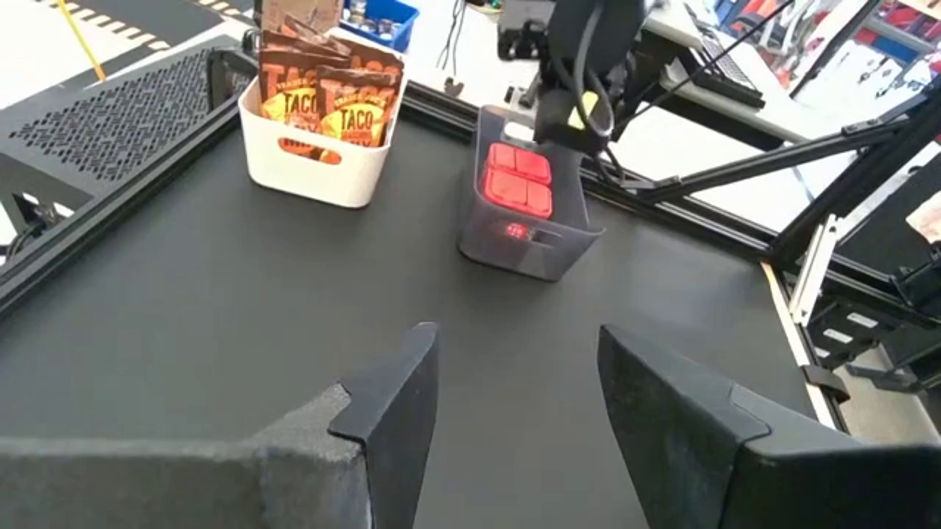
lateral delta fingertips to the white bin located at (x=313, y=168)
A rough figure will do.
16 centimetres to the left.

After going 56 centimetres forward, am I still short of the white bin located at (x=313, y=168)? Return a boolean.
False

